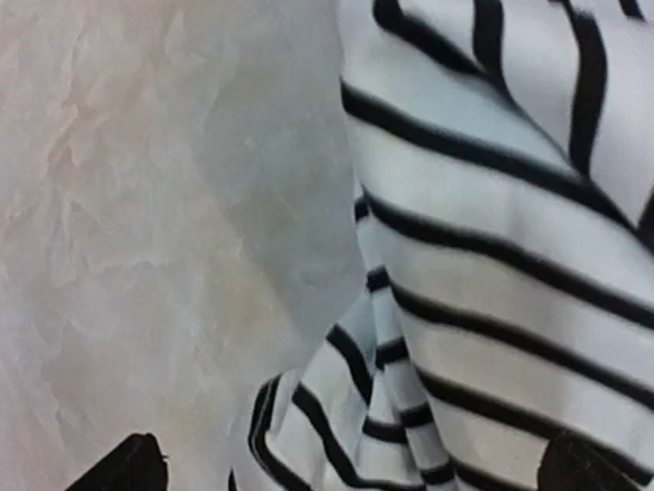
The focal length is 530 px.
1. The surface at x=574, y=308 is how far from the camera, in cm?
Depth: 10.7 centimeters.
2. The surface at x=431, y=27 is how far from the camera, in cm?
Depth: 9.1 centimeters.
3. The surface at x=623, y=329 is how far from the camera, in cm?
Depth: 10.5 centimeters.
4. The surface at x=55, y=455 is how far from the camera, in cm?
Depth: 18.5 centimeters.
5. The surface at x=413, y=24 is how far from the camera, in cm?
Depth: 9.2 centimeters.
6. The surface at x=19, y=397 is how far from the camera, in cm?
Depth: 18.9 centimeters.
